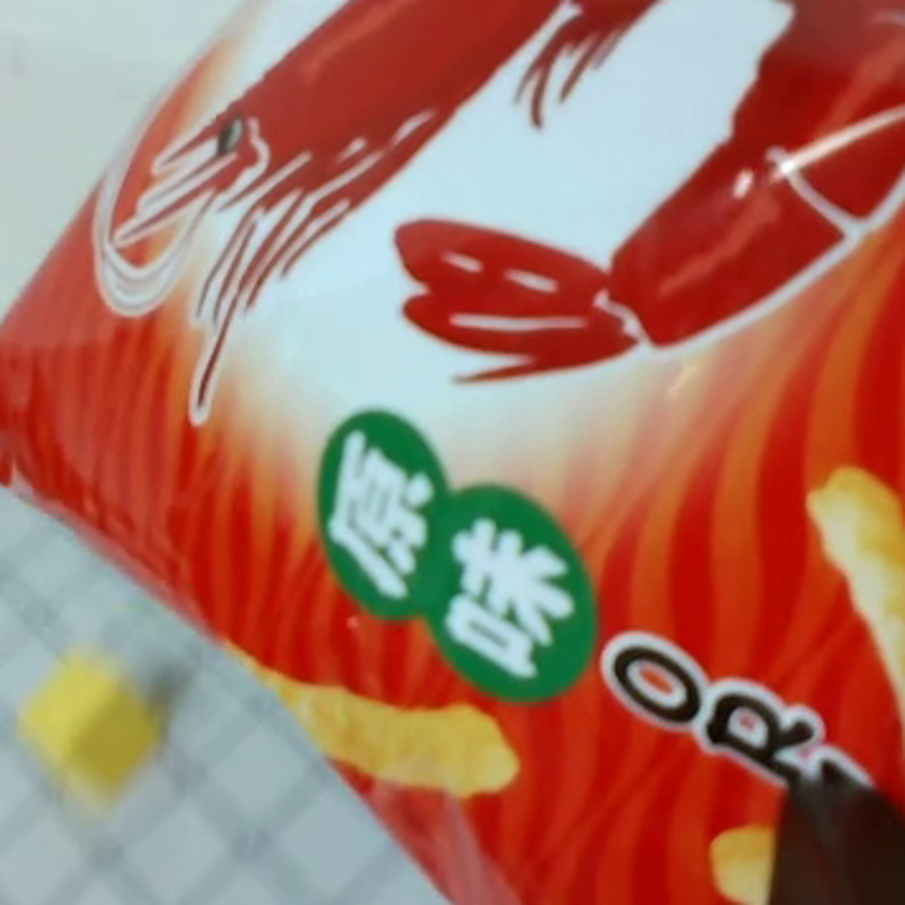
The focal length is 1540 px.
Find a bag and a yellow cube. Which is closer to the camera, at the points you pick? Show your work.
Bag: pixel (608, 334), depth ~ 12.3 cm
Yellow cube: pixel (90, 725), depth ~ 56.9 cm
Depths: 12.3 < 56.9
Closer: bag
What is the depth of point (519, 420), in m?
0.126
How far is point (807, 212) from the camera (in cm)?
11.4
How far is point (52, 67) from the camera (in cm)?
112.1
